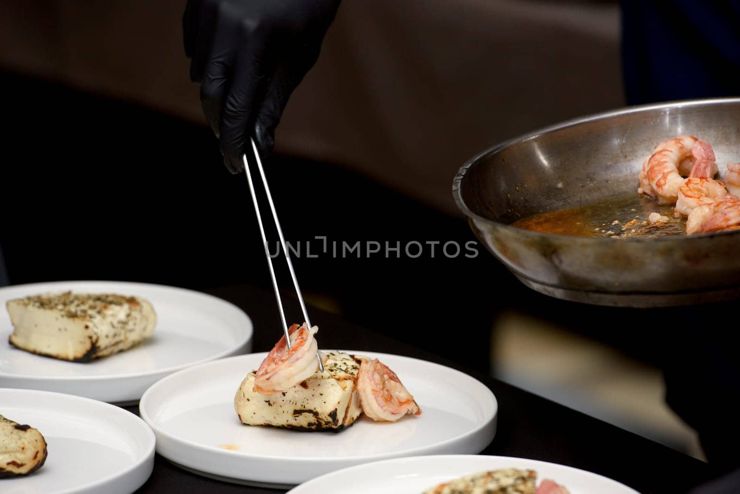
* **the spot at pixel (x=625, y=188) compared to the spot at pixel (x=562, y=264), nearer:** spot at pixel (x=562, y=264)
* **closer to viewer the round white plate @ (x=311, y=454) vs the spot at pixel (x=682, y=403):** round white plate @ (x=311, y=454)
* **the spot at pixel (x=601, y=273) z-depth (inches):** 31.6
* **the round white plate @ (x=311, y=454)–the spot at pixel (x=625, y=188) distance (inches):** 12.9
* **true distance the spot at pixel (x=682, y=403) to the spot at pixel (x=601, y=273) (inches):** 24.8
